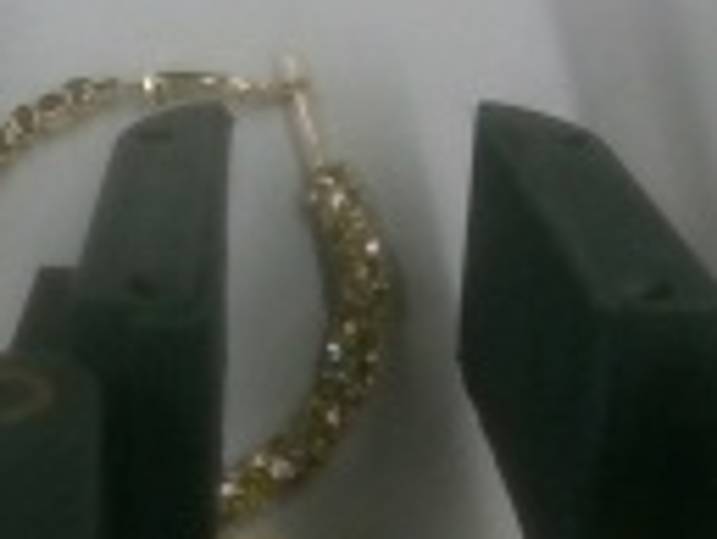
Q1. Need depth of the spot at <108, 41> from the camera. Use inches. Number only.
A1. 4.6

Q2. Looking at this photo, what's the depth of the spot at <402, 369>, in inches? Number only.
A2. 4.6

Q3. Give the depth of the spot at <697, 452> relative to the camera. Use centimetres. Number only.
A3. 7.4

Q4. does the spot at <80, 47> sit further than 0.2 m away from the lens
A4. No.

